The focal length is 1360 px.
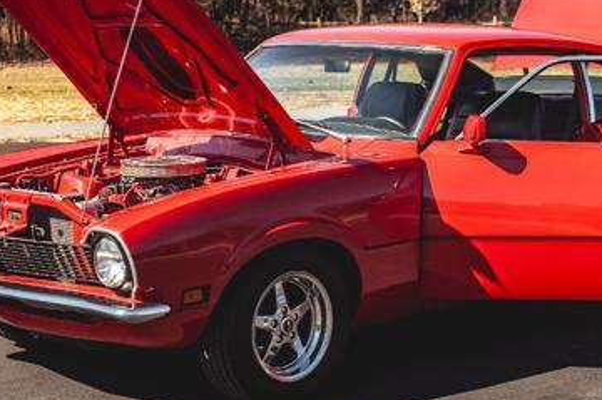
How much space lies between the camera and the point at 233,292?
5.58 metres

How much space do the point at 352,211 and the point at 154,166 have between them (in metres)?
0.90

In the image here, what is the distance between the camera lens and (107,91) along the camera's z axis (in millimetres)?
6834

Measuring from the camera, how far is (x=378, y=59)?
6991mm

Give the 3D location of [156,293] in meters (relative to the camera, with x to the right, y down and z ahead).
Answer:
(-0.56, 0.36, 5.31)

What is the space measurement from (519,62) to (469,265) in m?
1.48

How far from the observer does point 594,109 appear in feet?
24.2

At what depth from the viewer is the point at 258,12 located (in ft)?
171

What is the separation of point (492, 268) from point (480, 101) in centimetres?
109

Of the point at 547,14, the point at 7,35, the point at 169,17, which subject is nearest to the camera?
the point at 169,17

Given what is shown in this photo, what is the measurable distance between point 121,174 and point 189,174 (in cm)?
38

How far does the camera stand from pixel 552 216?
6227 millimetres

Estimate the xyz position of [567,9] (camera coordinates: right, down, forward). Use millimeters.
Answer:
(1736, -1240, 8815)

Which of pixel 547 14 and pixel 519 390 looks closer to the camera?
pixel 519 390

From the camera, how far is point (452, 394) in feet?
20.0

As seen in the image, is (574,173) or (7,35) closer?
(574,173)

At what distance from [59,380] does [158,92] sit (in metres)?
1.47

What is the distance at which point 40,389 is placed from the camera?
20.2 ft

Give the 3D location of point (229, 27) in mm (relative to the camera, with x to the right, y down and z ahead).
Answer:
(-2618, -6344, 50158)

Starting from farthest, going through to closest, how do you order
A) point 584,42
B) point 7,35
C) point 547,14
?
point 7,35, point 547,14, point 584,42

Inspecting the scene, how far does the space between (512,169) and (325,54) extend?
55.1 inches

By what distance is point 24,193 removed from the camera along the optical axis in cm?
603

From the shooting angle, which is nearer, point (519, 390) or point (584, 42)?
point (519, 390)
